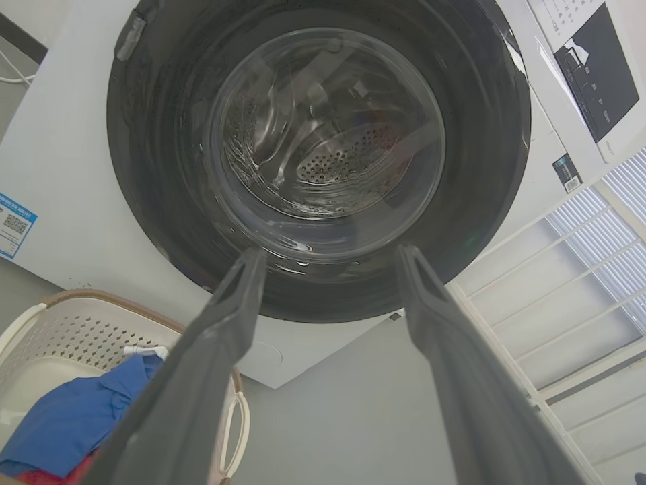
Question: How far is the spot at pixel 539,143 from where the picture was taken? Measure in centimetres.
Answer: 42.5 centimetres.

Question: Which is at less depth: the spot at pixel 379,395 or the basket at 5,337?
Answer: The basket at 5,337.

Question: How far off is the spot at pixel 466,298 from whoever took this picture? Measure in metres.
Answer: 2.022 metres.

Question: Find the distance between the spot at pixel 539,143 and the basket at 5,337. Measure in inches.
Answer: 26.2 inches.

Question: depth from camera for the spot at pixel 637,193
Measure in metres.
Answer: 1.478 metres.

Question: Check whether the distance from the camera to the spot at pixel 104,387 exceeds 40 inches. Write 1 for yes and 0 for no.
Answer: 0

